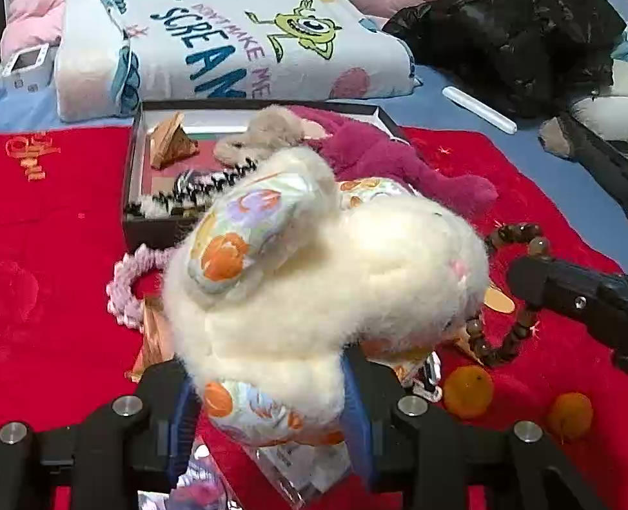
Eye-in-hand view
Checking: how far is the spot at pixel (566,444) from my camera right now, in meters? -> 0.242 m, roughly.
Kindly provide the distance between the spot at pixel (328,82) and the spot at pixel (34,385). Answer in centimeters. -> I'd say 56.5 cm.
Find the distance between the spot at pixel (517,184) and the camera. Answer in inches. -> Its depth is about 19.5 in.
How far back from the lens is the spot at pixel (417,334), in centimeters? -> Depth: 11.0 cm.
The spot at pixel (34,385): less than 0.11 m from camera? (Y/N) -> N.
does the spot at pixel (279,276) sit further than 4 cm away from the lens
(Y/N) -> Y.
